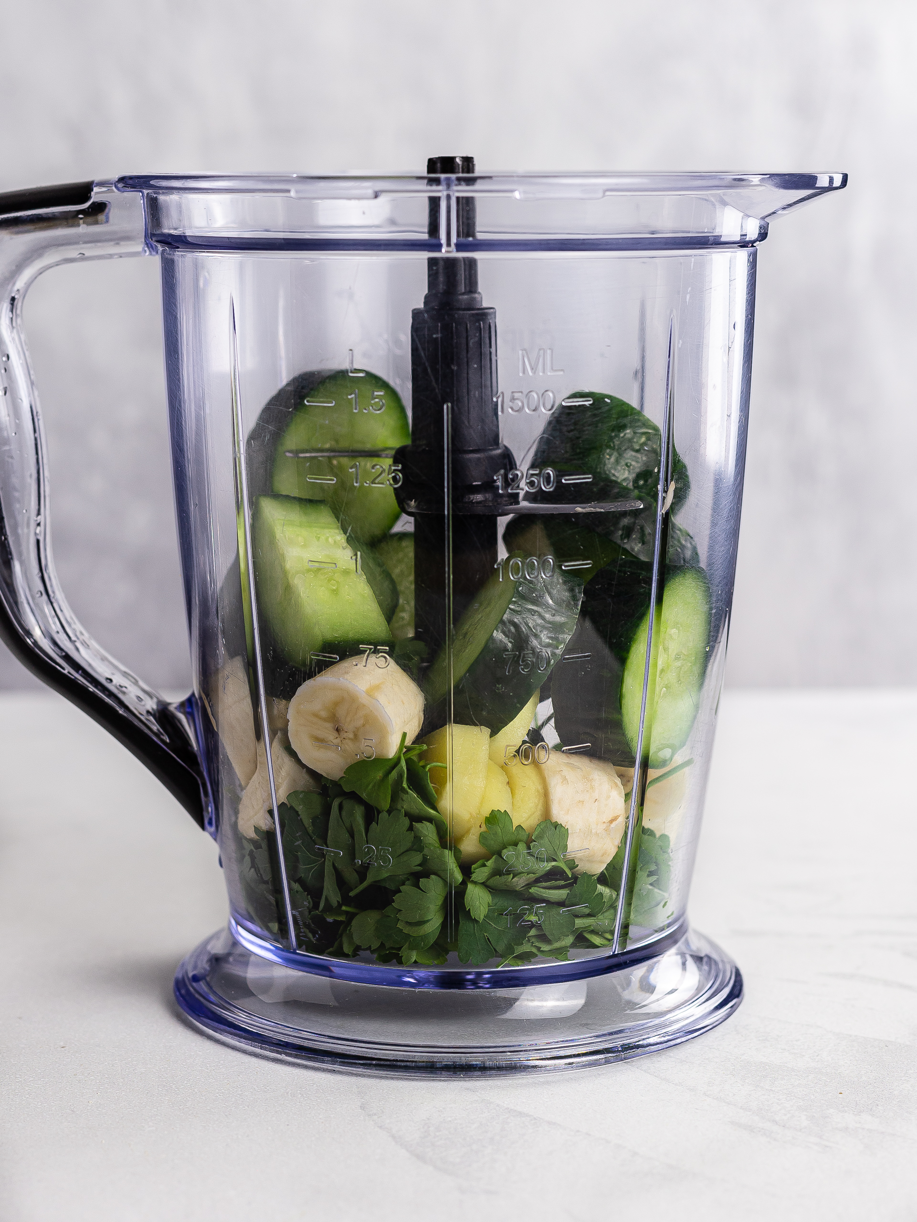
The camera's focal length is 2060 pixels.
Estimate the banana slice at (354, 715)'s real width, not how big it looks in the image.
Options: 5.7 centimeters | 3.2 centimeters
3.2 centimeters
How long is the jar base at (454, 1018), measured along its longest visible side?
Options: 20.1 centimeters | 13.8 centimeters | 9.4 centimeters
13.8 centimeters
